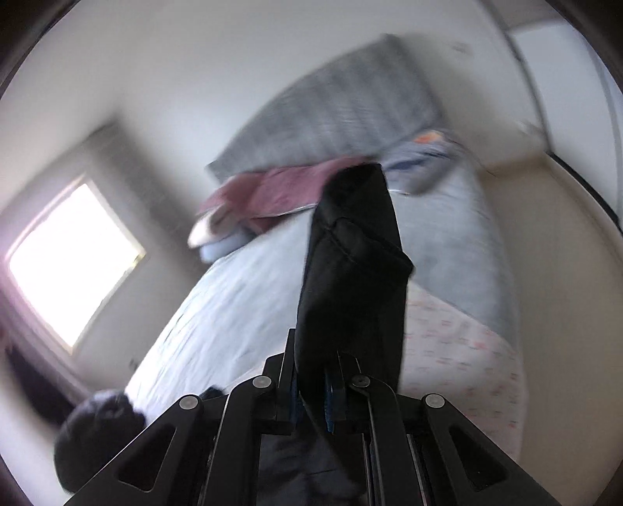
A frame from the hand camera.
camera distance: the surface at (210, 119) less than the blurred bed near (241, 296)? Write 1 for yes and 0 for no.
0
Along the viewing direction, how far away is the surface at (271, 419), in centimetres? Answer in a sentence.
Measured from the camera, the surface at (271, 419) is 6.6 centimetres away.
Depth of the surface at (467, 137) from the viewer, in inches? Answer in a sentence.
Seen from the camera, the surface at (467, 137) lies at a depth of 40.2 inches.
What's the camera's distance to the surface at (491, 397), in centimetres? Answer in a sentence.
Looking through the camera, the surface at (491, 397) is about 21.4 centimetres away.
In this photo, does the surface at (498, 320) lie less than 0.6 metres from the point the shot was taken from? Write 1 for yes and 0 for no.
1
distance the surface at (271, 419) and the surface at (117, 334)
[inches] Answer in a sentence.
The Euclidean distance from the surface at (271, 419) to the surface at (117, 334) measures 103.1 inches.
